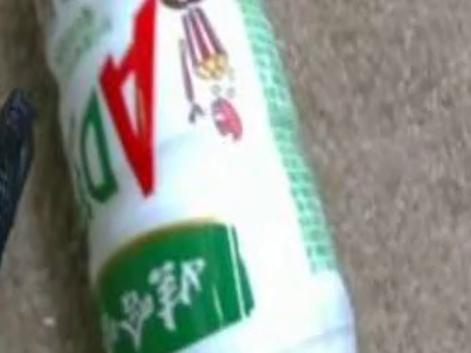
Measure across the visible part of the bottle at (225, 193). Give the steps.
Actual size ≈ 5.2 cm
Edge pixels: (81, 221), (311, 177)
Size in the image = √((311 − 81)² + (221 − 177)²) = 234 px
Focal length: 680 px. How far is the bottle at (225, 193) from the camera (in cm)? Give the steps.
Distance from the camera = focal length × actual size ÷ size in the image = 680 × 5.2 ÷ 234 = 15.1 cm
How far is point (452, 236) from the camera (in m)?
0.247
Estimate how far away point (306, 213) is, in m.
0.153
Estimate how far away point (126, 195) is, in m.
0.144
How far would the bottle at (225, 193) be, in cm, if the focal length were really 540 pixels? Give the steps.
Distance from the camera = focal length × actual size ÷ size in the image = 540 × 5.2 ÷ 234 = 12.0 cm
